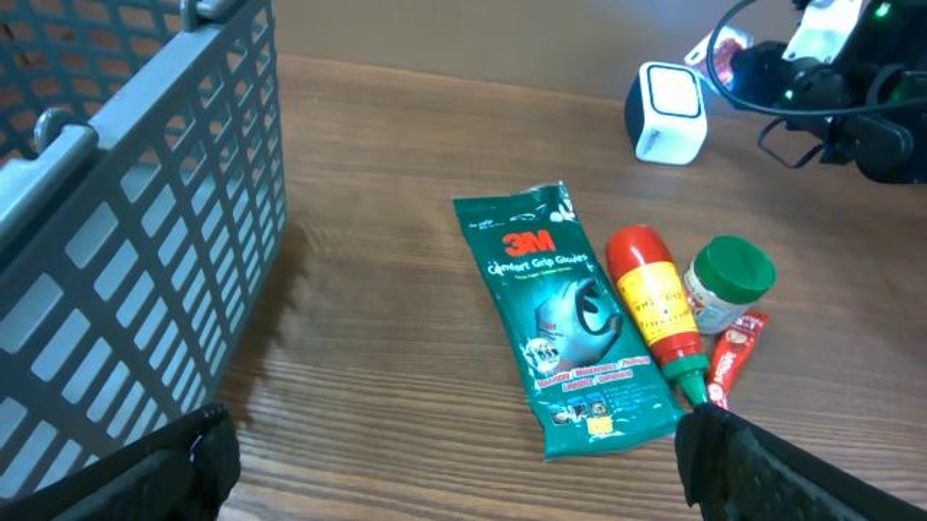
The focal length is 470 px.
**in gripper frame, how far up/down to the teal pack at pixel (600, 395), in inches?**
The TCP, moving up or down in the end effector's frame to center on the teal pack at pixel (600, 395), needs to go 8.0in down.

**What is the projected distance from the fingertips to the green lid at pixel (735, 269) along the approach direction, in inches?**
It's 12.1in.

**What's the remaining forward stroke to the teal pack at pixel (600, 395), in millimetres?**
About 234mm.

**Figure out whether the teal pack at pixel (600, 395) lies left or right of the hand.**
Should be right.

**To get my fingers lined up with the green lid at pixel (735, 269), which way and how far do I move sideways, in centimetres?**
Roughly 24.5cm right for the green lid at pixel (735, 269).

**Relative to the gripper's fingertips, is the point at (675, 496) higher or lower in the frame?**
The point at (675, 496) is lower in the frame.

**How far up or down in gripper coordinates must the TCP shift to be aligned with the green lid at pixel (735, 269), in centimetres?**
The up/down offset of the green lid at pixel (735, 269) from the tool axis, in the tool frame, is 12.1cm down.

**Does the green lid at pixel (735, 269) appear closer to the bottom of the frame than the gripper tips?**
No.

